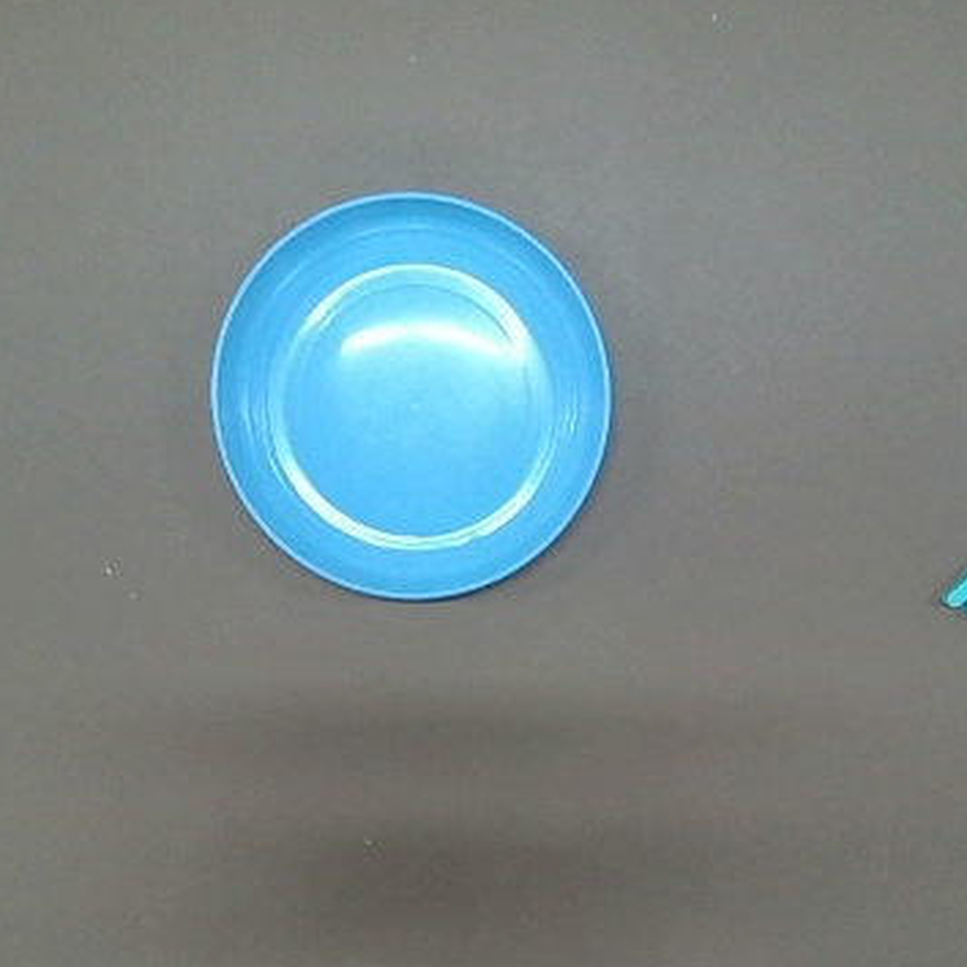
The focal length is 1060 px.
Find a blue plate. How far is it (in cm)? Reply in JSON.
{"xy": [413, 370], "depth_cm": 53.7}
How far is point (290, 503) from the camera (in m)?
0.54
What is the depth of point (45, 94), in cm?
52.1
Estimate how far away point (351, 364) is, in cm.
53.6
